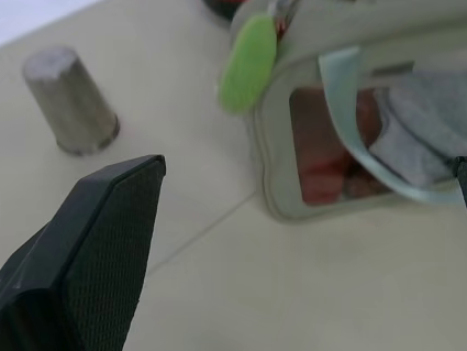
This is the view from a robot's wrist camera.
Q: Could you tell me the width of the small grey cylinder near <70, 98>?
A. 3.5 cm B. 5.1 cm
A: B. 5.1 cm
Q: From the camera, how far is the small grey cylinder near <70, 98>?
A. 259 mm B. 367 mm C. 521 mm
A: B. 367 mm
